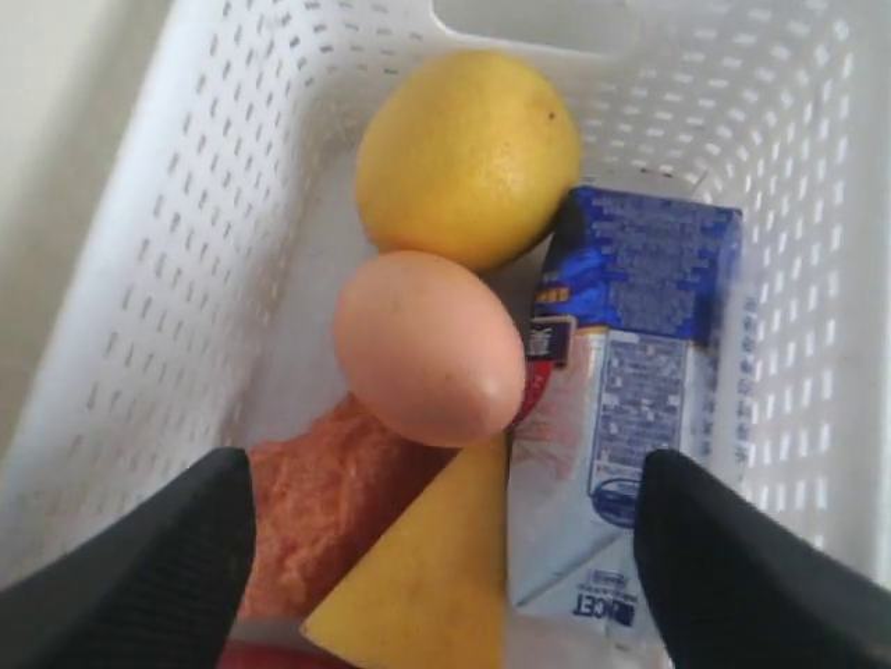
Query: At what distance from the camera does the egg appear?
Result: 6.3 in.
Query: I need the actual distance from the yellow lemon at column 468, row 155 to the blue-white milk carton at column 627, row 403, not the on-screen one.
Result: 2.8 in.
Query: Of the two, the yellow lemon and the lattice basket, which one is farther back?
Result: The yellow lemon.
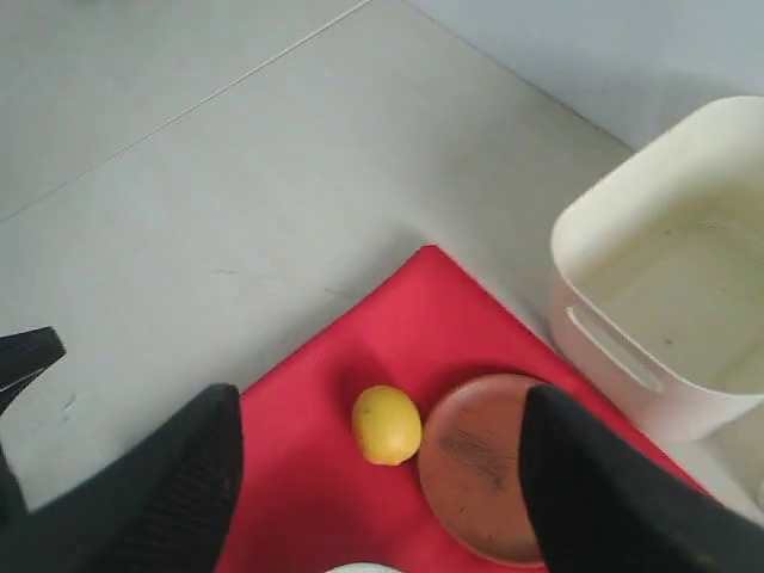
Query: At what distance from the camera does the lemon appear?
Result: 18.6 in.
